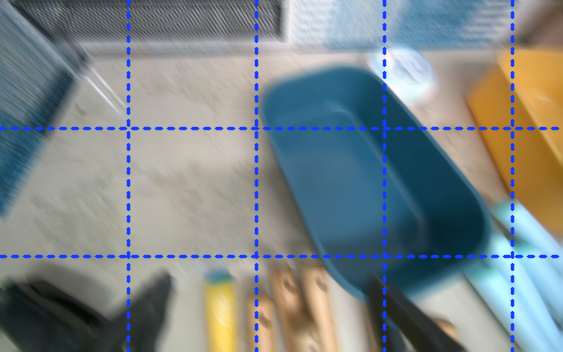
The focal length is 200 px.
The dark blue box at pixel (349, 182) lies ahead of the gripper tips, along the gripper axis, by 0.162m.
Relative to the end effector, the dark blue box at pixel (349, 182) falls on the right.
